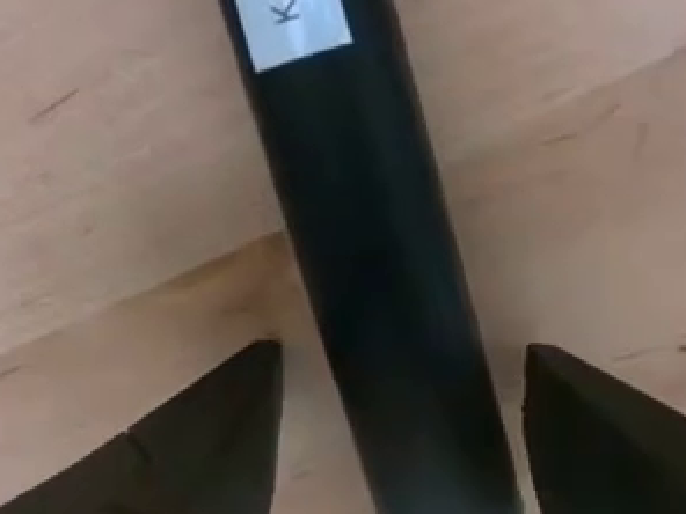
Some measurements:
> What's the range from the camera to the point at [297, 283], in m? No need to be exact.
0.11 meters
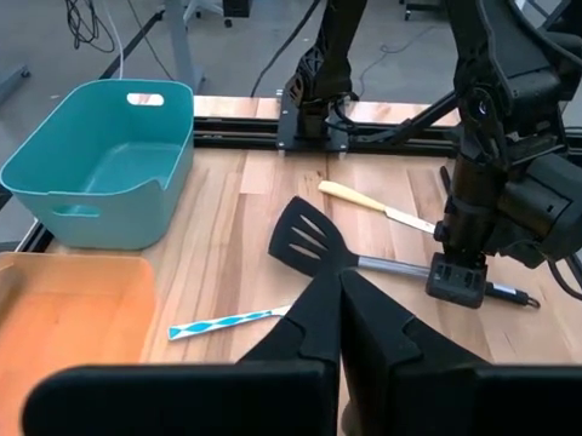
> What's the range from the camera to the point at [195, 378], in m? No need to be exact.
0.04 meters
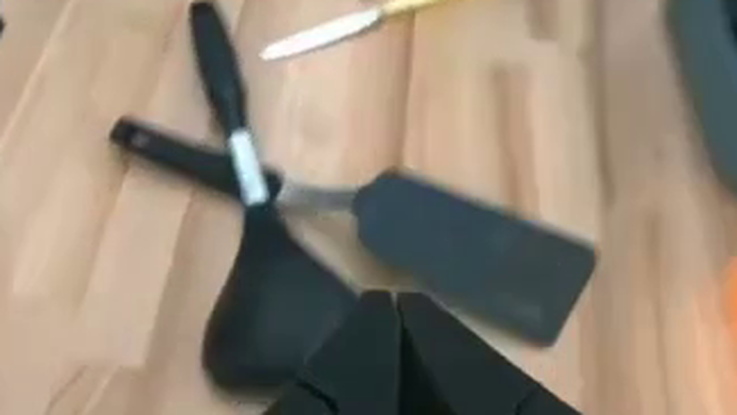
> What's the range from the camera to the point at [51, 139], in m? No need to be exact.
0.49 meters
